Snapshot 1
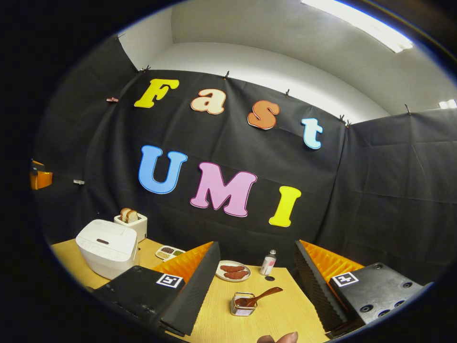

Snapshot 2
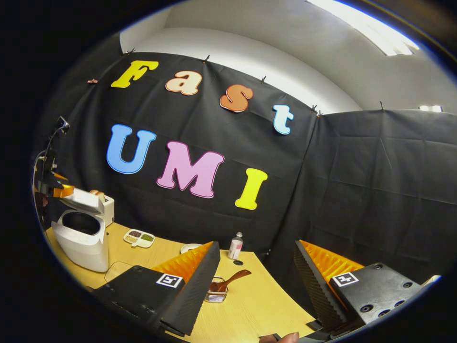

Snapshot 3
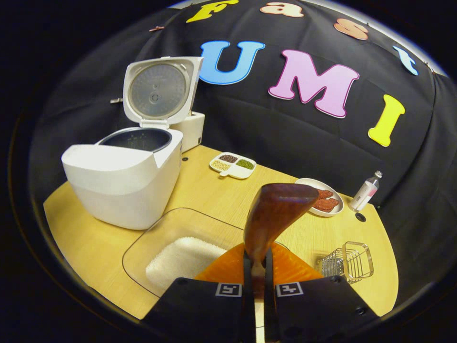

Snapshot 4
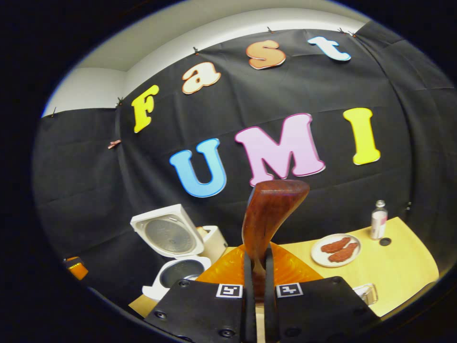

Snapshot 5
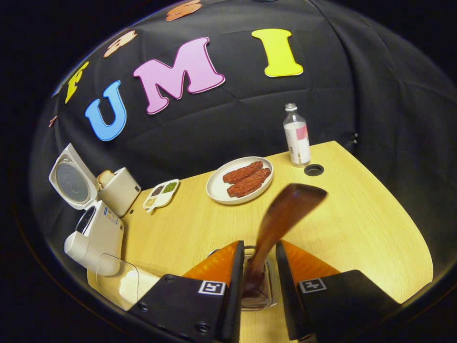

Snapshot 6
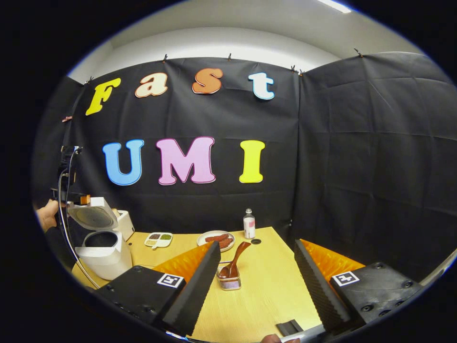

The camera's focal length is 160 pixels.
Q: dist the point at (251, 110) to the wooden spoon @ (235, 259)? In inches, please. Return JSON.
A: {"estimate_in": 39.6}
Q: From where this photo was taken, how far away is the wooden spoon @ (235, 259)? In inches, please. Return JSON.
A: {"estimate_in": 17.7}
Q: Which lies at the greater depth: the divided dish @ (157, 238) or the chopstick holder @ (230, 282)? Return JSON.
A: {"estimate": "divided dish"}
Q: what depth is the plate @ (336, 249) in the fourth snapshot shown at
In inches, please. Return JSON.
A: {"estimate_in": 16.1}
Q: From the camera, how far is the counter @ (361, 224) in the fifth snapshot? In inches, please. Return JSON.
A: {"estimate_in": 7.0}
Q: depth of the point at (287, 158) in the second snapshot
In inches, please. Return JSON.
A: {"estimate_in": 44.3}
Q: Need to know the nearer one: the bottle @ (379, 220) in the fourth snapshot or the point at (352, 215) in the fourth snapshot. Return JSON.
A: {"estimate": "bottle @ (379, 220) in the fourth snapshot"}
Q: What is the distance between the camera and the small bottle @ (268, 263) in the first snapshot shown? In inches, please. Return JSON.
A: {"estimate_in": 25.6}
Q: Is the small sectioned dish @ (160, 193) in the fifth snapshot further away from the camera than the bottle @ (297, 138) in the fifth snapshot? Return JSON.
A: {"estimate": true}
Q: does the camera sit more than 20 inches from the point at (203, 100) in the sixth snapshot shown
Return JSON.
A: {"estimate": true}
